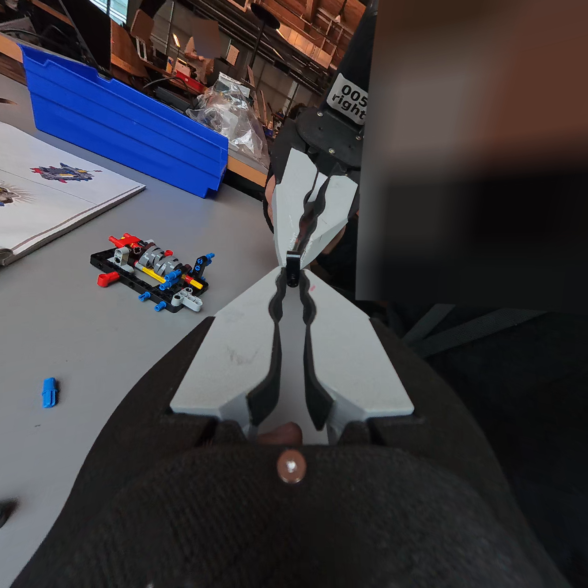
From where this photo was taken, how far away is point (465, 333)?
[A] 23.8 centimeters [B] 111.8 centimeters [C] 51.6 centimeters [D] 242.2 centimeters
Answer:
A
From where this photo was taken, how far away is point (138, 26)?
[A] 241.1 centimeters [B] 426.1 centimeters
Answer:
A
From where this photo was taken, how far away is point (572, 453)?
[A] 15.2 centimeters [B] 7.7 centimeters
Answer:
A
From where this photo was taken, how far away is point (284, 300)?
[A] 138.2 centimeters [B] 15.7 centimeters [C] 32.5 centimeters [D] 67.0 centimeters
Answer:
C
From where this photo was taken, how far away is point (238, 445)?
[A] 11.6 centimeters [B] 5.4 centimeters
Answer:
B
